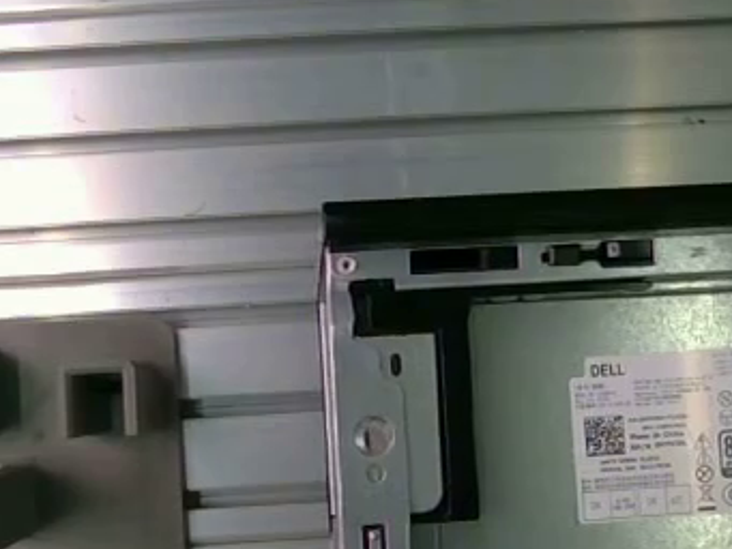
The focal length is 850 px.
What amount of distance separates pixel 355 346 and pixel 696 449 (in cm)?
9.3

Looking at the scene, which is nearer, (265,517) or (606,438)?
(606,438)

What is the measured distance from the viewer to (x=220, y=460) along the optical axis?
36.5 cm

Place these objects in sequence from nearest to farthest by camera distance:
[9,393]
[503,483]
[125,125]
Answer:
[503,483], [9,393], [125,125]

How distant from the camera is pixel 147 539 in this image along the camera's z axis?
1.162 feet

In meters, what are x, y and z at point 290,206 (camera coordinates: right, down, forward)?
(-0.034, -0.029, 0.382)

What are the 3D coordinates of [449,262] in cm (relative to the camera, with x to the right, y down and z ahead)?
(2.0, -0.3, 21.2)

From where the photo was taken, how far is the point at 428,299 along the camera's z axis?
210mm

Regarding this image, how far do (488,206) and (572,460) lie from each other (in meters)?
0.068

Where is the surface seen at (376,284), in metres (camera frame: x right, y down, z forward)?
(0.002, 0.003, 0.209)

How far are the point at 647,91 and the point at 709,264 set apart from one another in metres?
0.204

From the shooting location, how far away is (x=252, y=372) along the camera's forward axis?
0.371 m

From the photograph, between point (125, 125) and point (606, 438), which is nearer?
point (606, 438)

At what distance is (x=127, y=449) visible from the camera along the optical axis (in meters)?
0.359

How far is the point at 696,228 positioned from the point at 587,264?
0.094 feet

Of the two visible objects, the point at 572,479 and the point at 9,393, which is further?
the point at 9,393

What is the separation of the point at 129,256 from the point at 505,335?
0.691ft

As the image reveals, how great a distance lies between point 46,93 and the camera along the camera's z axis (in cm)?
38.2

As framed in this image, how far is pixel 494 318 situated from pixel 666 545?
2.89 inches

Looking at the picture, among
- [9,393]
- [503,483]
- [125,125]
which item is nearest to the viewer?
[503,483]

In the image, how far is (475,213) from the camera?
211 mm

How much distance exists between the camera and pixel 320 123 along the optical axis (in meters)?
0.387

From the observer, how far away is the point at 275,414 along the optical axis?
1.212 feet
